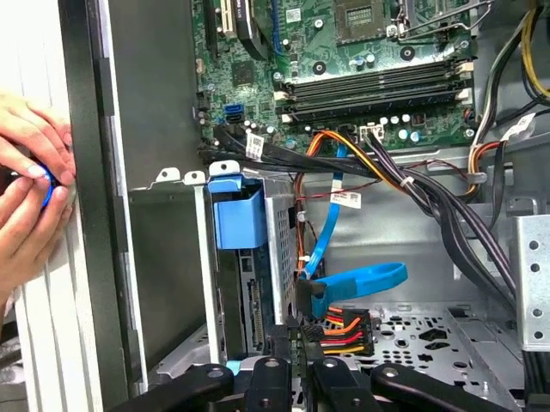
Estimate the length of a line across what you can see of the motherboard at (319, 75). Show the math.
Physical span: about 24.4 cm
Opposite edges: (197, 75), (473, 75)
Span in the image = 473 - 197 = 276 px
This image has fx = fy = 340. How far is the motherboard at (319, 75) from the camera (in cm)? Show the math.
Distance from the camera = focal length * physical span / span in the image = 340 * 24.4 / 276 = 30.1 cm
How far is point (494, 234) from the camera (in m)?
0.228
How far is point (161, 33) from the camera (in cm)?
27.3
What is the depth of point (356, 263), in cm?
32.6
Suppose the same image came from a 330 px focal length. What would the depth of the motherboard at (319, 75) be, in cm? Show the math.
Distance from the camera = focal length * physical span / span in the image = 330 * 24.4 / 276 = 29.2 cm
